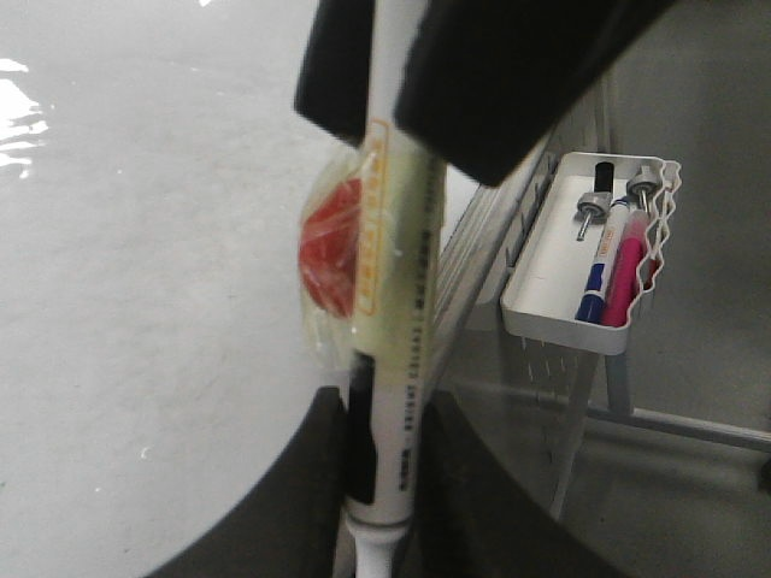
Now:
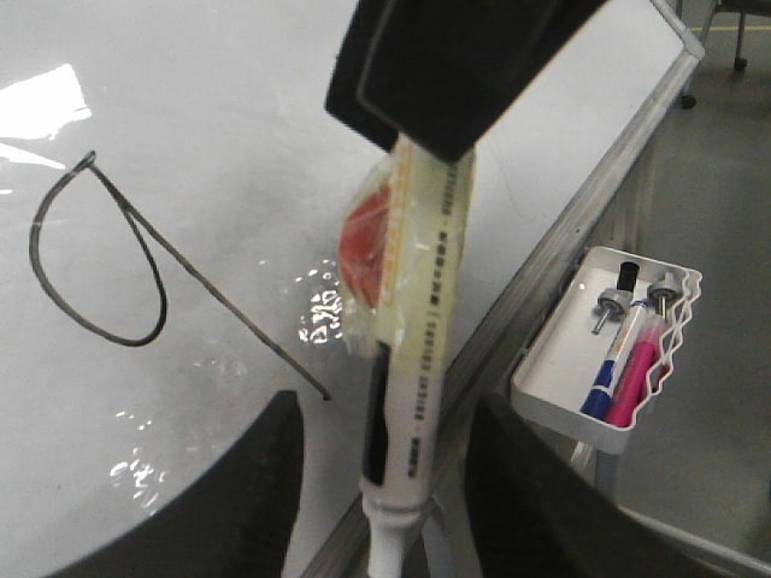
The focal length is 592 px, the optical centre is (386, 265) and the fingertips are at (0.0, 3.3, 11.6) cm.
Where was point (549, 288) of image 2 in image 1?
[510, 205]
